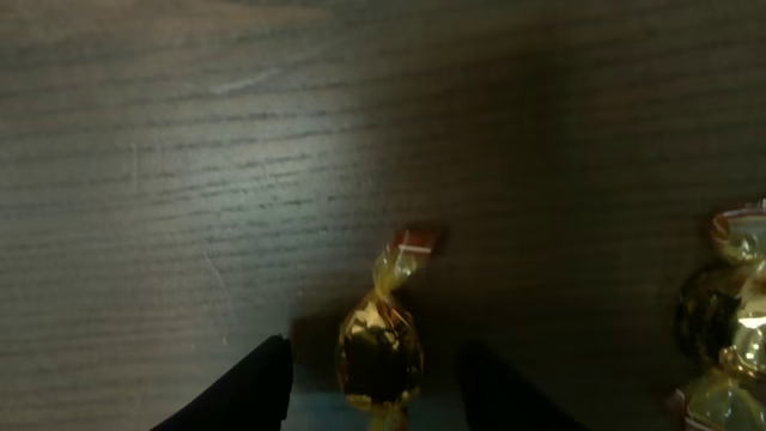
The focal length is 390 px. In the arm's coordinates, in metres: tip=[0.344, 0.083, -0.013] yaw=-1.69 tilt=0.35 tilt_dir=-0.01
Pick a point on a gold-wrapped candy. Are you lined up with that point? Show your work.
Gold-wrapped candy: at (382, 347)
Spot straight below the gripper: (382, 339)
Gap right in the picture ≈ 0.001 m
Gap up in the picture ≈ 0.003 m
Picture right, in the arm's axes = (cos(yaw), sin(yaw)) = (cos(-1.69), sin(-1.69)) = (-0.119, -0.993)
Picture up, in the arm's axes = (-sin(yaw), cos(yaw)) = (0.993, -0.119)
Move = gap right × picture right + gap up × picture up = 0.001 × (-0.119, -0.993) + 0.003 × (0.993, -0.119) = (0.003, -0.001) m
New position = tip + move = (0.344, 0.083) + (0.003, -0.001) = (0.347, 0.082) m
Length of the move = √(0.003² + (-0.001)²) = 0.003 m
Lined up (within 0.02 m)? 0.003 < 0.02, so yes
